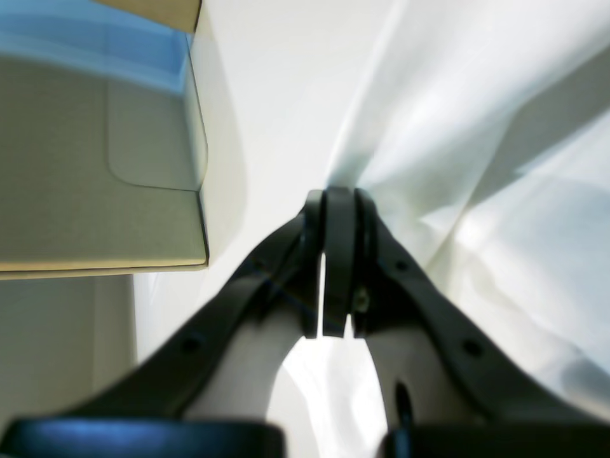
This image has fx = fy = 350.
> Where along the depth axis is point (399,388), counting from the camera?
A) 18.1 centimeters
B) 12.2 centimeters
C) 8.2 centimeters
C) 8.2 centimeters
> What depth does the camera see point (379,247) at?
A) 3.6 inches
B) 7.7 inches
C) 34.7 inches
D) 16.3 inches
A) 3.6 inches
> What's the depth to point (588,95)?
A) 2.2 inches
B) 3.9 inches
B) 3.9 inches
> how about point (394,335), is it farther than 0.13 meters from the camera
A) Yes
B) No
B) No
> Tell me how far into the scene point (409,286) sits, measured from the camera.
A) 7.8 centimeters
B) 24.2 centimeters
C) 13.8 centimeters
A) 7.8 centimeters
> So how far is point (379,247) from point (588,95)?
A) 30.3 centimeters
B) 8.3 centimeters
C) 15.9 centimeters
B) 8.3 centimeters
